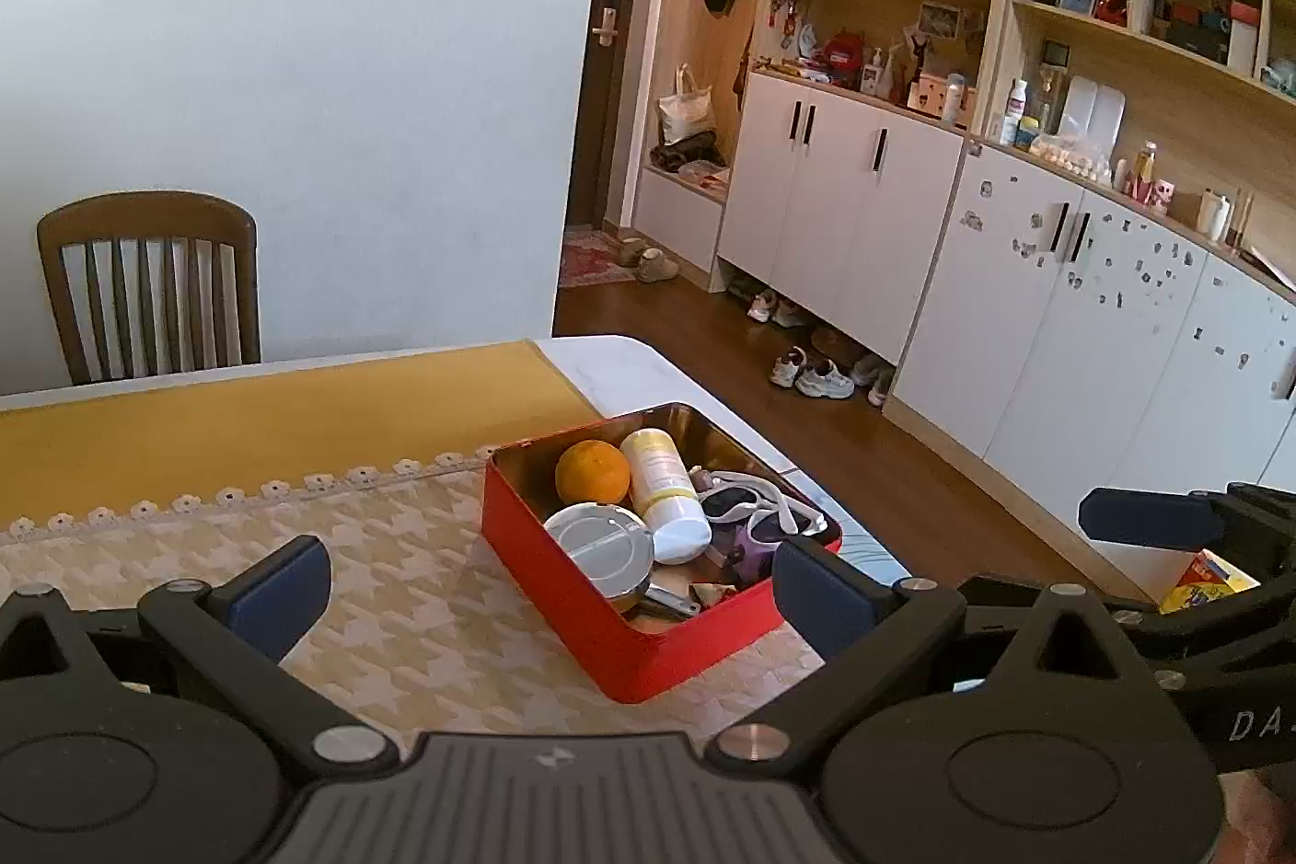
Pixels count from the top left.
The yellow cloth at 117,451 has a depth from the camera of 0.489 m.
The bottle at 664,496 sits 0.455 m from the camera.
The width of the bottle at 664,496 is 0.045 m.
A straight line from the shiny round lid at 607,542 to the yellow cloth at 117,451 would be 0.404 m long.
